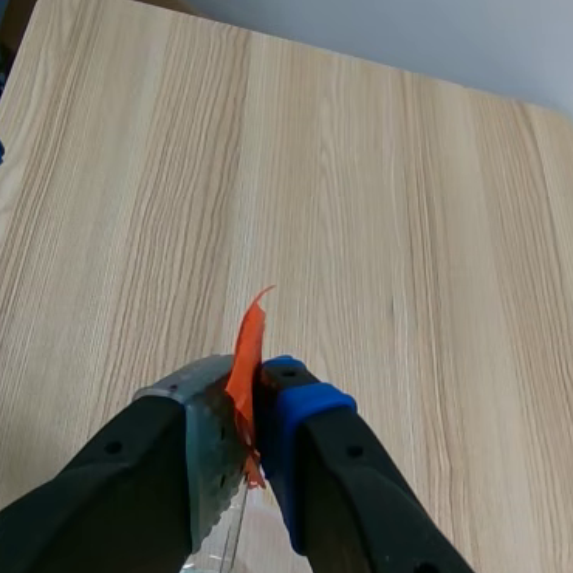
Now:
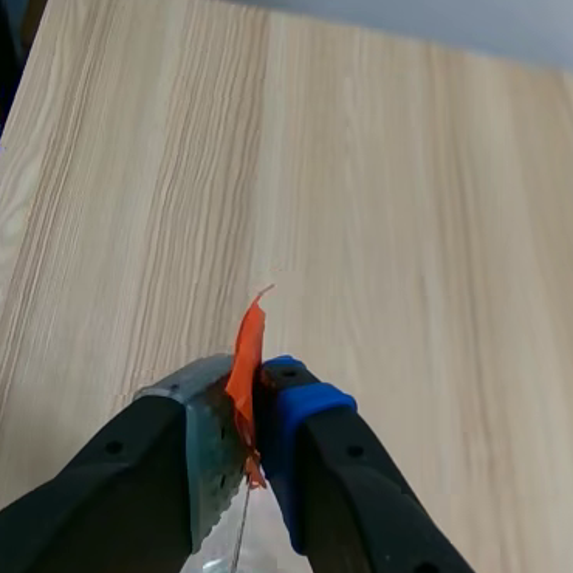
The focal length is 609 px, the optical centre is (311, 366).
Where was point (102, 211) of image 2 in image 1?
[84, 221]
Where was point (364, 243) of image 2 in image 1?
[337, 262]
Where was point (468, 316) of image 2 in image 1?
[433, 336]
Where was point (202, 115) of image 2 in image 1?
[183, 131]
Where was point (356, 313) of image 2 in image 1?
[327, 329]
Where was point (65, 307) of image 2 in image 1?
[45, 314]
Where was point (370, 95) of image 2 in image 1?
[346, 119]
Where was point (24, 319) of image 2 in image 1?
[3, 325]
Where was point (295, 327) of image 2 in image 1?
[268, 341]
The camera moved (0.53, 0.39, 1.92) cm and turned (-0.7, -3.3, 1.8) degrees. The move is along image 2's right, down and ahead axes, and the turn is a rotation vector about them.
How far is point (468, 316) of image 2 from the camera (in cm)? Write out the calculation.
Match in image 1: (433, 336)
Lens distortion: small
With the camera's turn undone = (433, 336) rotated by (0.7, 3.3, -1.8) degrees = (469, 324)
Shift in y = 324 - 316 = 8 px, too small to triangulate
Depth by eye ≈ 48.5 cm
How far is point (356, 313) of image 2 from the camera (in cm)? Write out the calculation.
Match in image 1: (327, 329)
Lens distortion: small
With the camera's turn undone = (327, 329) rotated by (0.7, 3.3, -1.8) degrees = (361, 320)
Shift in y = 320 - 313 = 7 px, too small to triangulate
Depth by eye ≈ 46.6 cm
